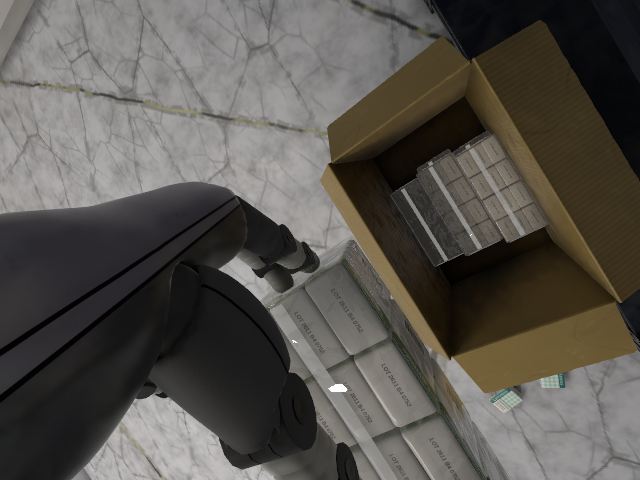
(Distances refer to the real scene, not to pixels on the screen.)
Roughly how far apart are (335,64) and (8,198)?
1.578 metres

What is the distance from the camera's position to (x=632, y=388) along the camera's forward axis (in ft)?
2.645

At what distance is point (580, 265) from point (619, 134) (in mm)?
263

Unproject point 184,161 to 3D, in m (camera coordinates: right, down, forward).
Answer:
(-0.445, -0.258, 1.105)

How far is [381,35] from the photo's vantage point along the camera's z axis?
2.654ft

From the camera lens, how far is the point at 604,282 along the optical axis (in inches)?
19.29

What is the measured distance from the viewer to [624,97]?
617mm

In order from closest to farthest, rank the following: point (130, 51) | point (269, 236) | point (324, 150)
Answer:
point (269, 236) → point (324, 150) → point (130, 51)

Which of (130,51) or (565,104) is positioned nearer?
(565,104)

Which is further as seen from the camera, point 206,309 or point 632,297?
point 632,297

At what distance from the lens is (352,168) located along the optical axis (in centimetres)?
67.6

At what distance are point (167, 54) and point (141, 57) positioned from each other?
0.105m

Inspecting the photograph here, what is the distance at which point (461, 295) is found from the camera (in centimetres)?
79.1

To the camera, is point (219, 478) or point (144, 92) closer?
point (144, 92)

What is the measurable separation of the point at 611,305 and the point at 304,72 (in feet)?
2.691

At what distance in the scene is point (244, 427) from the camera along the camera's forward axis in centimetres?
8.1

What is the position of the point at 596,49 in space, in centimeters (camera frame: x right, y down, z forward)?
(50.5, -34.8, 61.4)

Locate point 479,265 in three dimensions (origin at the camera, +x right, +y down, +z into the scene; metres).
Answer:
(0.405, 0.065, 0.853)

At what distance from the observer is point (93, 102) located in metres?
1.180

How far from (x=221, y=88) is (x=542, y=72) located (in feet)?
2.705

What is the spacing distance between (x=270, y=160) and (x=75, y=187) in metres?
0.878

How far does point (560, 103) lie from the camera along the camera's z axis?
0.473 m

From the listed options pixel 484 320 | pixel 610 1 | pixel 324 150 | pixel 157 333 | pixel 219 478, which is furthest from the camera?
pixel 219 478
